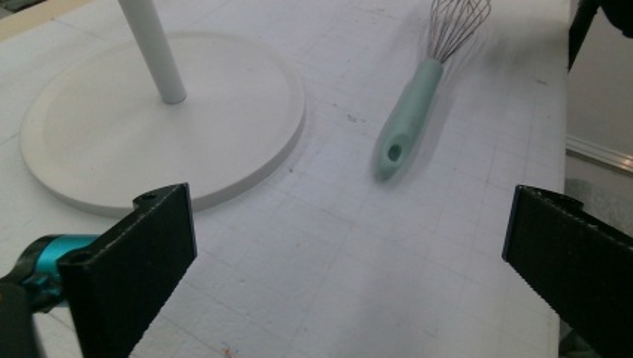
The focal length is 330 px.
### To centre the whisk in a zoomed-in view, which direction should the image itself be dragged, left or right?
left

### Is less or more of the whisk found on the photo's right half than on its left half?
more

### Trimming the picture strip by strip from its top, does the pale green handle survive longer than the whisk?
yes

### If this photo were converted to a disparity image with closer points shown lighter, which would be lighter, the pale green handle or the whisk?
the pale green handle

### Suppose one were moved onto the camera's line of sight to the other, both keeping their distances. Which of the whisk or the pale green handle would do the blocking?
the pale green handle

